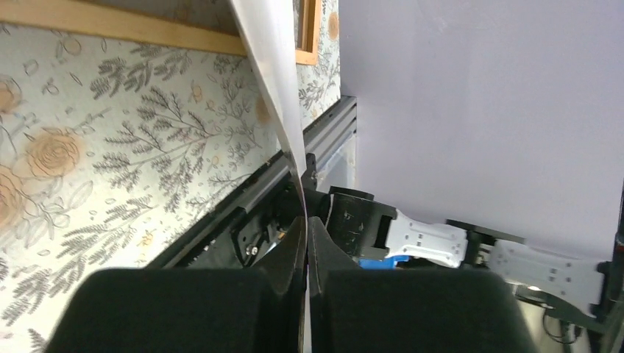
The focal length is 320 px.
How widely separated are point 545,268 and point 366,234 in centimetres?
25.2

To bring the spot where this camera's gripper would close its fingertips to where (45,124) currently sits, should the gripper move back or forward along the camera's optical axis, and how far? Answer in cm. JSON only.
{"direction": "forward", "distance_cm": 3.0}

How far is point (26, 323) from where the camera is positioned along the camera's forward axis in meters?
0.19

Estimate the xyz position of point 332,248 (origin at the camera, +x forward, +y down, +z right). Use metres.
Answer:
(0.100, 0.022, 0.006)

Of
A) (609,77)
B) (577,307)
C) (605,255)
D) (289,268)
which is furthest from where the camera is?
(605,255)

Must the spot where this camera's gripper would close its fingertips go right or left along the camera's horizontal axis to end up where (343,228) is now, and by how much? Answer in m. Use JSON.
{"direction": "right", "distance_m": 0.036}

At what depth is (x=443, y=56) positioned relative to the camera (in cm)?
54.0

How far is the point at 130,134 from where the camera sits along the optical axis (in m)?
0.23

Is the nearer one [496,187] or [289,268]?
[289,268]

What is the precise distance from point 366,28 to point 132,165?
486mm

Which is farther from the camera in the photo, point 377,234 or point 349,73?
point 349,73

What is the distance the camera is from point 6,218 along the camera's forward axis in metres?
0.17

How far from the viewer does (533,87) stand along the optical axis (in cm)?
50.6

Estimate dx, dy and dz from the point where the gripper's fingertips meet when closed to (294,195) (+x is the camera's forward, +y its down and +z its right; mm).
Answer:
(270, 1, -23)

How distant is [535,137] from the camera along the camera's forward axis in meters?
0.54

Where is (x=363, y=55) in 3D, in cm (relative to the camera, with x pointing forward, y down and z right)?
(60.0, -23.7, 9.4)

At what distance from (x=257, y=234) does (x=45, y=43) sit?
0.27m

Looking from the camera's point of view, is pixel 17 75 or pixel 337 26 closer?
pixel 17 75

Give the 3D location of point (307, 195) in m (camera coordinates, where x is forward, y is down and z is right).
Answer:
(0.408, 0.021, -0.008)

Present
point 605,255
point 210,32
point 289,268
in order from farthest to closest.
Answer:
1. point 605,255
2. point 210,32
3. point 289,268

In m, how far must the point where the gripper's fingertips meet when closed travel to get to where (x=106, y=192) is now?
0.16

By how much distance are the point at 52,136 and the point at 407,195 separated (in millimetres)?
651

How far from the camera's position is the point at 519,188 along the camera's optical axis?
601 mm

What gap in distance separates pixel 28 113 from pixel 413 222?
0.39 metres

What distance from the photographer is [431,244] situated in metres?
0.43

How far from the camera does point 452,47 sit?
1.728ft

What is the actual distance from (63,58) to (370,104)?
53.9cm
